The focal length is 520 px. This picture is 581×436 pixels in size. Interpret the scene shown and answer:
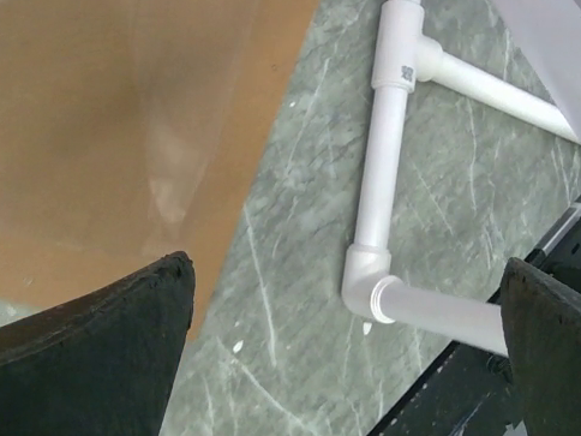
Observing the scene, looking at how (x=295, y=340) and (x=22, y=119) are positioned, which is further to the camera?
(x=295, y=340)

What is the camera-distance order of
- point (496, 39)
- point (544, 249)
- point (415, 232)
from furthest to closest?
point (544, 249), point (496, 39), point (415, 232)

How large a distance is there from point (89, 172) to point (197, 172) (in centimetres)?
6.2

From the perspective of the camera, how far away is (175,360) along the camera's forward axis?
0.143 meters

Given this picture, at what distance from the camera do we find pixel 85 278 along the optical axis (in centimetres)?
31.6

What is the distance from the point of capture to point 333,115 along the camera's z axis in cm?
38.8

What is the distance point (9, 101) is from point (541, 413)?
0.294 metres

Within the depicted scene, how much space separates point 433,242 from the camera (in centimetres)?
43.9

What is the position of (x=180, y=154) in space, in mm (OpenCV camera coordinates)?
(-67, -40, 335)

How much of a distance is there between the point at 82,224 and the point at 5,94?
7.8 cm

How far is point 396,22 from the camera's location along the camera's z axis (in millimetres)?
378

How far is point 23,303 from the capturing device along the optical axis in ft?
0.994

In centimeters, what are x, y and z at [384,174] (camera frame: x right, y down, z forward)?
(7.1, -3.2, 38.0)

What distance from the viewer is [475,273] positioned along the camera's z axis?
1.526 feet

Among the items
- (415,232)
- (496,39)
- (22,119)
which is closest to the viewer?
(22,119)

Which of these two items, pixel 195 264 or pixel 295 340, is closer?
pixel 195 264

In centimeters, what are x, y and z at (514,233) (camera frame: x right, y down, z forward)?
(22.1, 1.6, 48.7)

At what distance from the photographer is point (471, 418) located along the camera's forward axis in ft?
1.512

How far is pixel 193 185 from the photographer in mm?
340

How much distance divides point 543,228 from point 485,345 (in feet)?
0.947

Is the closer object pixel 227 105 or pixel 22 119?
pixel 22 119

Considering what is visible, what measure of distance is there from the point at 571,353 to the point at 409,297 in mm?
240

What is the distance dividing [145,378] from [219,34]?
0.882 ft
